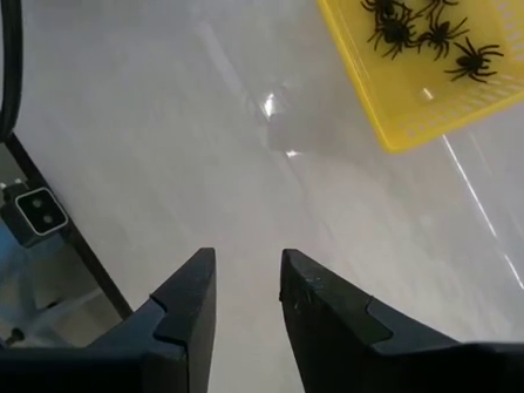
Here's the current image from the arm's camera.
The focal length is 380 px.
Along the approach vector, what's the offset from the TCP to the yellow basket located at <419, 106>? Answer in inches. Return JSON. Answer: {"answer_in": 8}
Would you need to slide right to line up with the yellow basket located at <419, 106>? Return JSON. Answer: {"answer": true}
